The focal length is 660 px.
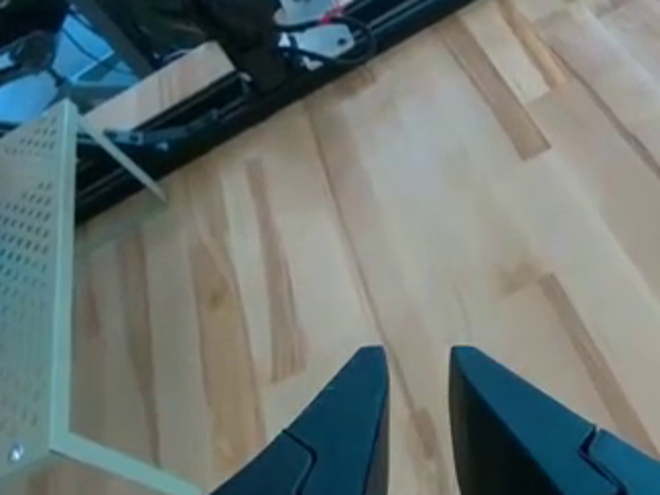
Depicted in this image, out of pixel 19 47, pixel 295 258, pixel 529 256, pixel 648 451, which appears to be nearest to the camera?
pixel 648 451

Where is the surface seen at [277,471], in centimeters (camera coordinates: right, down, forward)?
(-0.5, 2.2, 6.6)

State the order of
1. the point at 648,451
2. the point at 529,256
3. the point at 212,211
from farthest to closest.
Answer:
the point at 212,211, the point at 529,256, the point at 648,451

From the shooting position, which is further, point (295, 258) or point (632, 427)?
point (295, 258)

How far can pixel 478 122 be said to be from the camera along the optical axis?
1.719ft

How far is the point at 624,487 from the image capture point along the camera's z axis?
62 mm

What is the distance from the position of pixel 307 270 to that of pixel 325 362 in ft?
0.279

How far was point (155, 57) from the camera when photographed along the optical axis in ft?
5.768

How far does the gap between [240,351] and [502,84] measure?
0.298m

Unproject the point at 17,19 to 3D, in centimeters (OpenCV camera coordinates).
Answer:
(-74.8, -54.7, 164.6)

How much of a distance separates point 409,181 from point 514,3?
0.203m

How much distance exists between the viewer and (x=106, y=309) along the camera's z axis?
0.603 meters

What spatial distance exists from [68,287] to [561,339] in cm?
30.8

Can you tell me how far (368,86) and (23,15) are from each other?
1.345m

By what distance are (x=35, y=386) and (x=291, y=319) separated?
0.185 m

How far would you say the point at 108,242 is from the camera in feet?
2.161

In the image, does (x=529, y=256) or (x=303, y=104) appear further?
(x=303, y=104)

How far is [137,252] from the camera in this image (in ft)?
2.067

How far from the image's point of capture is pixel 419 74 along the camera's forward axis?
588mm

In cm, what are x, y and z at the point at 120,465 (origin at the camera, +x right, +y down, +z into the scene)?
(-12.0, 12.6, 38.5)

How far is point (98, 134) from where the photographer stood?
57.6cm

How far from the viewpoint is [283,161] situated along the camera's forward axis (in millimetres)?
606

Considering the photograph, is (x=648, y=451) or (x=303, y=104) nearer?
(x=648, y=451)
